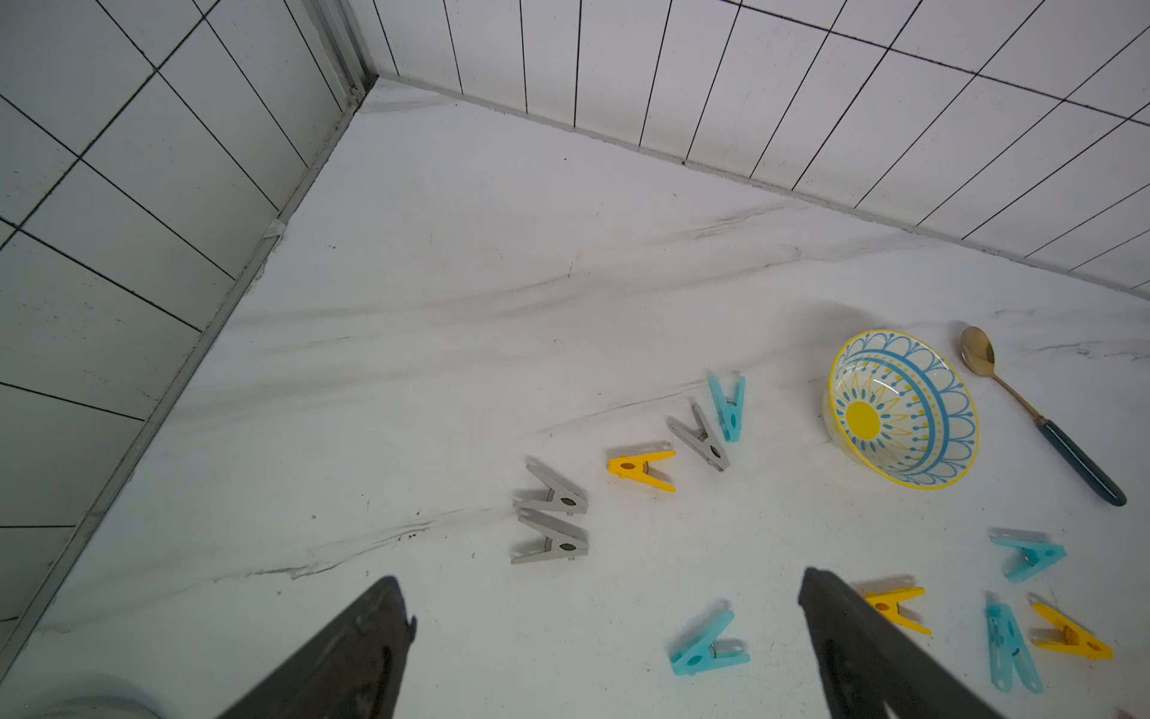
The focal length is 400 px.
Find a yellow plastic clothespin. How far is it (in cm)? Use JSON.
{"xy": [629, 468], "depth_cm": 32.3}
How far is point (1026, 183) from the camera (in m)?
0.410
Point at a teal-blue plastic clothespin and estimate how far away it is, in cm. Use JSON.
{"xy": [696, 657], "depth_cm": 28.5}
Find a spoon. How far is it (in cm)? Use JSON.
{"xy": [976, 348], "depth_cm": 39.8}
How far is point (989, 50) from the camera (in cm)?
33.2
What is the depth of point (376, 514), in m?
0.296
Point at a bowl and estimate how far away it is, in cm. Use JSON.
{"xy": [900, 417], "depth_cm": 35.6}
